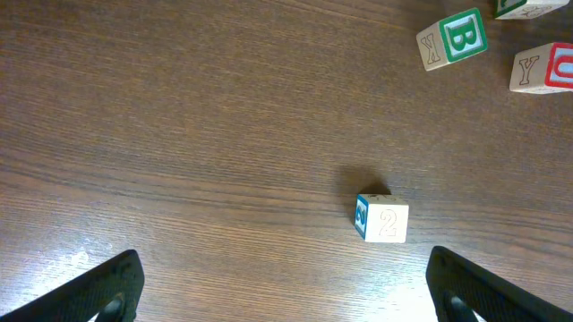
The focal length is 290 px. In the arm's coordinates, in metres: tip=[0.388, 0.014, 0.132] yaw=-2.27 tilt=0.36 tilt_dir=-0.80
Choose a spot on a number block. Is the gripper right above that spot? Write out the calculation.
Number block: at (380, 218)
Where the gripper would land: (279, 187)
Offset right in the picture ≈ 0.074 m
Offset up in the picture ≈ -0.018 m
Picture right, in the arm's axes = (cos(yaw), sin(yaw)) = (cos(-2.27), sin(-2.27)) = (-0.644, -0.765)
Picture up, in the arm's axes = (-sin(yaw), cos(yaw)) = (0.765, -0.644)
Move = offset right × picture right + offset up × picture up = 0.074 × (-0.644, -0.765) + (-0.018) × (0.765, -0.644) = (-0.061, -0.045) m
Target = tip + move = (0.388, 0.014) + (-0.061, -0.045) = (0.327, -0.031) m
Length of the move = √((-0.061)² + (-0.045)²) = 0.076 m
Lined up (within 0.02 m)? 0.076 ≥ 0.02, so no
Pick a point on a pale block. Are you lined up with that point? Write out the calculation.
Pale block: at (542, 72)
Where the gripper would land: (279, 187)
Offset right in the picture ≈ 0.189 m
Offset up in the picture ≈ 0.088 m
Picture right, in the arm's axes = (cos(yaw), sin(yaw)) = (cos(-2.27), sin(-2.27)) = (-0.644, -0.765)
Picture up, in the arm's axes = (-sin(yaw), cos(yaw)) = (0.765, -0.644)
Move = offset right × picture right + offset up × picture up = 0.189 × (-0.644, -0.765) + 0.088 × (0.765, -0.644) = (-0.054, -0.201) m
Target = tip + move = (0.388, 0.014) + (-0.054, -0.201) = (0.334, -0.187) m
Length of the move = √((-0.054)² + (-0.201)²) = 0.208 m
Lined up (within 0.02 m)? 0.208 ≥ 0.02, so no
